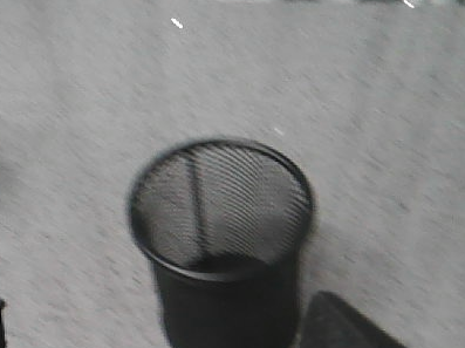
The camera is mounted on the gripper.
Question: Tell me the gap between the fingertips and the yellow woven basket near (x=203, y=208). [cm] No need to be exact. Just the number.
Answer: Not in view.

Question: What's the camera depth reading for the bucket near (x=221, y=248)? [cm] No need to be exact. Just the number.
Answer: 35

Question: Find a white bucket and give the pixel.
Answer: Can't see any white bucket.

